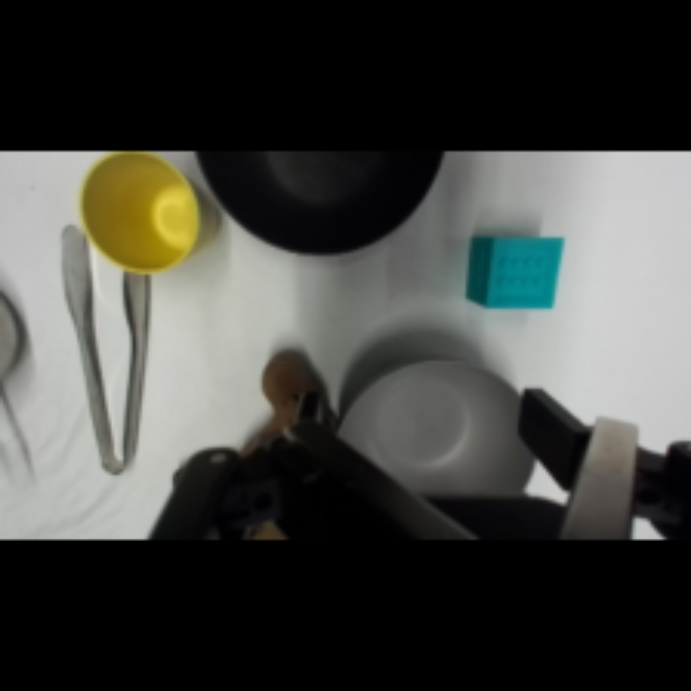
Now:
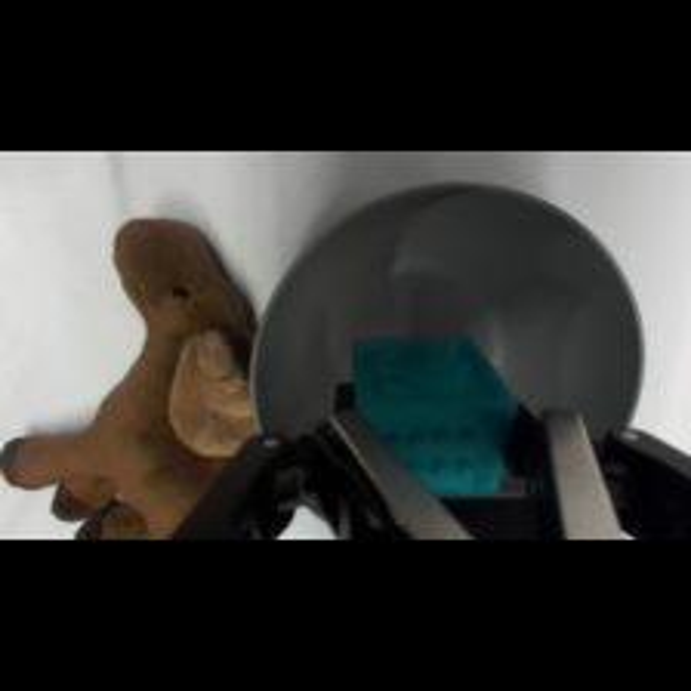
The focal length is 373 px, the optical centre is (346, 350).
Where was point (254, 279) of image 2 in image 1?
[327, 379]
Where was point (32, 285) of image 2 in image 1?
[197, 379]
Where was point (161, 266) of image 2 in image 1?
[289, 384]
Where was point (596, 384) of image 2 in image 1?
[516, 449]
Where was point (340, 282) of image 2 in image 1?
[378, 385]
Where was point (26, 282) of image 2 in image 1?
[194, 377]
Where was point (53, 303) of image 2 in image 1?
[208, 390]
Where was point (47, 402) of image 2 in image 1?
[196, 445]
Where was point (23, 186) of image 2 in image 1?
[200, 327]
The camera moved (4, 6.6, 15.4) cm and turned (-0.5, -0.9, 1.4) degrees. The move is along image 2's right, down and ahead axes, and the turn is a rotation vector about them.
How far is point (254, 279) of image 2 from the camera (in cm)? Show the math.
In image 1: (327, 379)
Lens distortion: small
Without the rotation = (327, 379) rotated by (0.5, 0.9, -1.4) degrees = (334, 376)
Parallax in y = 376 − 279 = 97 px
Pixels from centre = 376 − 350 = 26 px
Depth = (focal length × move down − pixels from centre × move ahead) / parallax = (373 × 6.6 − 26 × 15.4) / 97 = (2461.8 − 400.4) / 97 = 2061.4 / 97 = 21.3 cm
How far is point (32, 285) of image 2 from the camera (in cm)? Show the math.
In image 1: (197, 379)
Lens distortion: small
Without the rotation = (197, 379) rotated by (0.5, 0.9, -1.4) degrees = (205, 379)
Parallax in x = 205 − 32 = 173 px
Pixels from centre = 205 − 346 = -141 px
Depth = (focal length × move right − pixels from centre × move ahead) / parallax = (373 × 4 − (-141) × 15.4) / 173 = (1492 − (-2171.4)) / 173 = 3663.4 / 173 = 21.2 cm
